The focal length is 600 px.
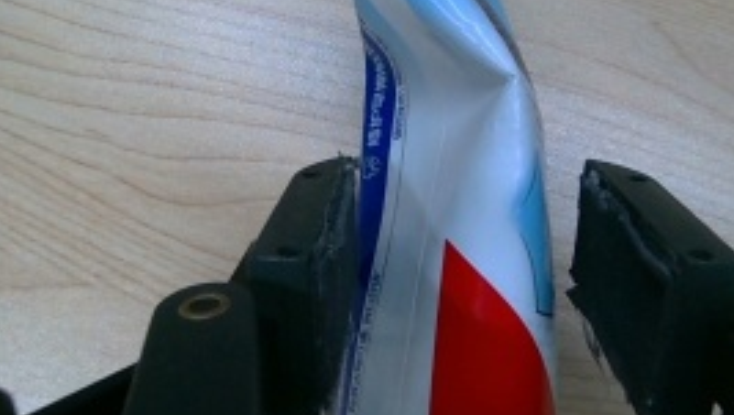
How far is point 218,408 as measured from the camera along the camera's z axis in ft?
0.190

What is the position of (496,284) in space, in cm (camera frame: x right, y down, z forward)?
(1.7, 1.0, 7.8)

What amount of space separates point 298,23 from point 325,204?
0.211 feet

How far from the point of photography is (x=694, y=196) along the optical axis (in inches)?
4.80

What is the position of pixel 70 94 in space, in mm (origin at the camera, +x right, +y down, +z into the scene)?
(-65, -25, 137)

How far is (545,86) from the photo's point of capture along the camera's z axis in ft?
0.423

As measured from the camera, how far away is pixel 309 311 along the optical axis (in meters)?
0.076

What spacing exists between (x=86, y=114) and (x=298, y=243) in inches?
3.22

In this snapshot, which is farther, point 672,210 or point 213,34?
point 213,34

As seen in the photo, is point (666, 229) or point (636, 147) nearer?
point (666, 229)

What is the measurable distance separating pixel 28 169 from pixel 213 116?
0.134ft

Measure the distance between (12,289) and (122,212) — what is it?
2.7 cm

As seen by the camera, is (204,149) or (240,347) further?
(204,149)

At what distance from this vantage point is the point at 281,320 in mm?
77

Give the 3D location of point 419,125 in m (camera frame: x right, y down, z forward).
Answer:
(0.008, -0.012, 0.087)

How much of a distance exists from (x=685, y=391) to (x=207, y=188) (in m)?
0.098

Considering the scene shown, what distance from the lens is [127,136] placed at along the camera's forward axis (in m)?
0.134

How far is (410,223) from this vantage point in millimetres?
86

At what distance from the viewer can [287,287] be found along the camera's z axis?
7.5 centimetres

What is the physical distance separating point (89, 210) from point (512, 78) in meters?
0.096

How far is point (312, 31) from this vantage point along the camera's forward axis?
0.444 feet
